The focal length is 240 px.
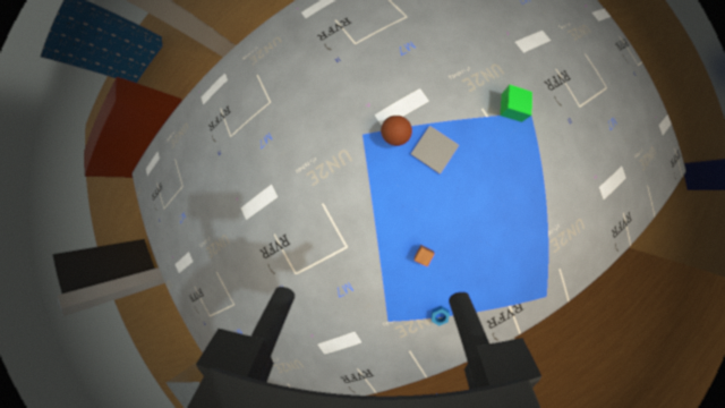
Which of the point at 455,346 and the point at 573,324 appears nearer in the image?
the point at 455,346

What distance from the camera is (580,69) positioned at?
0.260m

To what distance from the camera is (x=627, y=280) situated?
0.412 m

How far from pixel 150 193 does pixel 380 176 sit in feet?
1.965

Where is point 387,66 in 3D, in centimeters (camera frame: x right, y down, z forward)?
(3.9, -21.3, 33.5)

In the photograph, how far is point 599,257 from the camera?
0.269 metres

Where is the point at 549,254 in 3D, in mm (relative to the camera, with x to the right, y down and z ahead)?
(289, 78, 293)

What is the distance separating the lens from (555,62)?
10.71 inches

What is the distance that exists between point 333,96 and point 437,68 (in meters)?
0.168

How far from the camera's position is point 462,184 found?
0.321 m

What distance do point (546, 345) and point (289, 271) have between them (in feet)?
2.411

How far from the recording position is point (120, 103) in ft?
3.074

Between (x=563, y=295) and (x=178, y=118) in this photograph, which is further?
(x=178, y=118)

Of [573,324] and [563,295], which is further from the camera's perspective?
[573,324]

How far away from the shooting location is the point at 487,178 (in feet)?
1.025

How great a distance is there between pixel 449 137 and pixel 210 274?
514 mm

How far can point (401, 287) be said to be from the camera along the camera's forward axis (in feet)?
1.130
